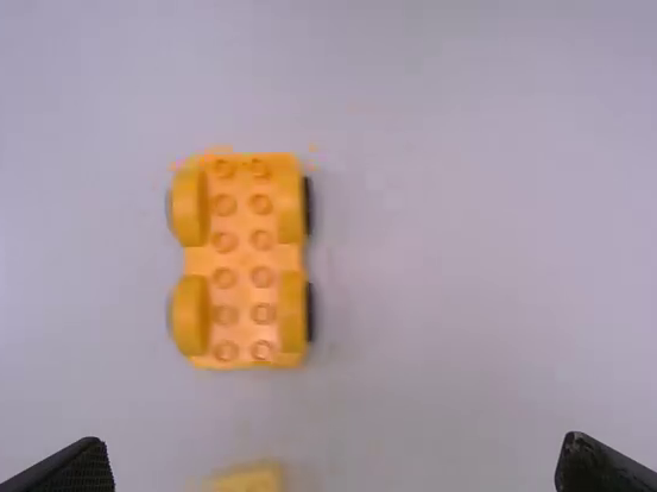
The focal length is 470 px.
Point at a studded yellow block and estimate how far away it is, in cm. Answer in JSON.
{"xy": [237, 207], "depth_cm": 19.9}
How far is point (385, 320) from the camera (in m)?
0.219
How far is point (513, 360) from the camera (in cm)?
21.8
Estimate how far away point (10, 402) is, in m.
0.218
